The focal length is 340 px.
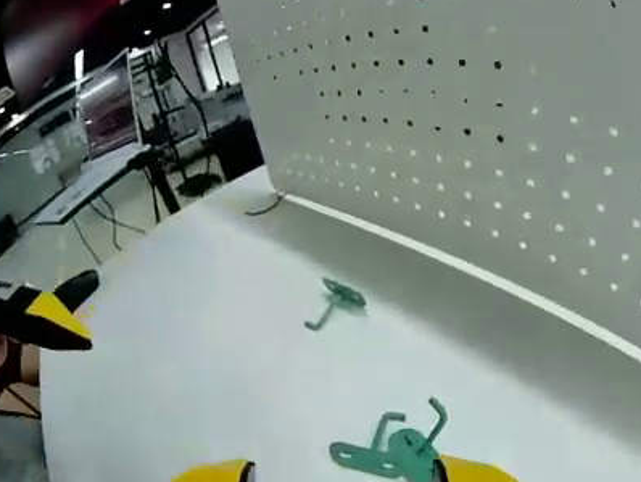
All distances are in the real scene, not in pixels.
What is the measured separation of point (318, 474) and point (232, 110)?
3.019 metres

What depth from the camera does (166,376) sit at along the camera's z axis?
0.259m

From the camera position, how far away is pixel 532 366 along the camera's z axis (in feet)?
0.616

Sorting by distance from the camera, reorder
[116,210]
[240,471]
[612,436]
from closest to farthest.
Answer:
[240,471], [612,436], [116,210]

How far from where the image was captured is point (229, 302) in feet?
1.067

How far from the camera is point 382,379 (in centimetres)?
21.3

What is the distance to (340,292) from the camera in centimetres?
27.9

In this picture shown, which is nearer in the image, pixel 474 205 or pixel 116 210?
pixel 474 205

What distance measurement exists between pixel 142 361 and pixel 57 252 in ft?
13.081

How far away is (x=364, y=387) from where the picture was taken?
8.29 inches

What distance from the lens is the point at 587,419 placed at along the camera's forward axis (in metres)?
0.142

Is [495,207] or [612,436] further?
[495,207]

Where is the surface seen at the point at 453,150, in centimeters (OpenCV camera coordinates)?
(9.7, -7.1, 23.7)

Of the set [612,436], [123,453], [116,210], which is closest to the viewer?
[612,436]

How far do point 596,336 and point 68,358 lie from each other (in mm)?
541

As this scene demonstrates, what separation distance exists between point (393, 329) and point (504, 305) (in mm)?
93

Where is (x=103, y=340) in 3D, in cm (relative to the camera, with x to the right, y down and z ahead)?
(-25.3, 10.2, 32.4)

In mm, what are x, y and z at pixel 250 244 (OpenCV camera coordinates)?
(-85, 3, 410)

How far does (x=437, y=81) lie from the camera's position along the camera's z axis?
0.708ft

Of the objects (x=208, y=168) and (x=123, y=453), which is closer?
(x=123, y=453)

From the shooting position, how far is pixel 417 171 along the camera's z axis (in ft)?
0.910

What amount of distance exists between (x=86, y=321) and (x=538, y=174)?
1.680 feet

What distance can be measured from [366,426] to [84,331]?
0.572 feet
